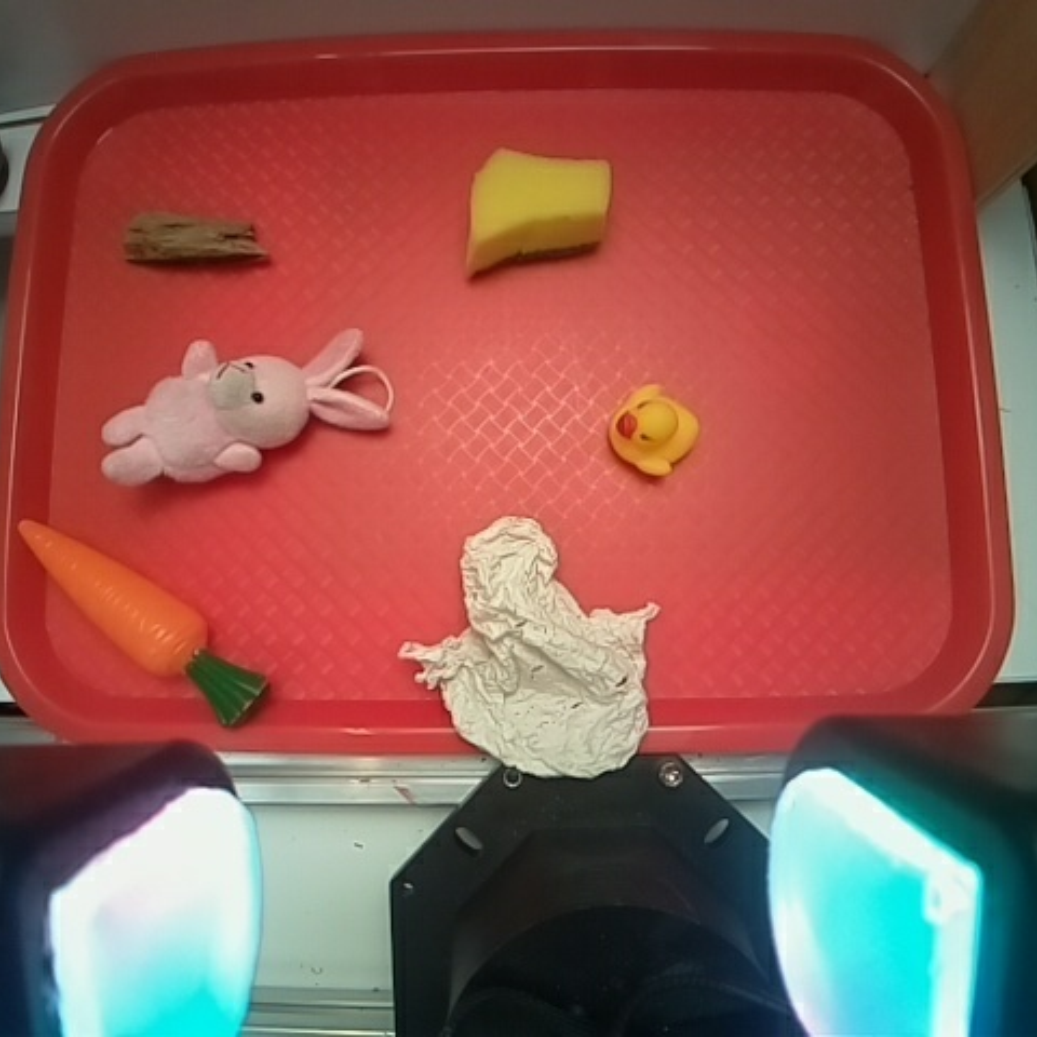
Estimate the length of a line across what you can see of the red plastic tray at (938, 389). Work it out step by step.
Actual size ≈ 43.3 cm
Edge pixels: (1, 397), (995, 390)
Size in the image = √((995 − 1)² + (397 − 390)²) = 994 px
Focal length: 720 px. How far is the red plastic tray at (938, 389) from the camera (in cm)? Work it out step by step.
Depth = focal length × actual size ÷ size in the image = 720 × 43.3 ÷ 994 = 31.4 cm
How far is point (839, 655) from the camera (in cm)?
29.5
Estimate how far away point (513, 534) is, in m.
0.283
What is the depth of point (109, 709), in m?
0.299
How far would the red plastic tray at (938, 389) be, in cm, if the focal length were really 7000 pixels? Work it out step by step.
Depth = focal length × actual size ÷ size in the image = 7000 × 43.3 ÷ 994 = 304.9 cm
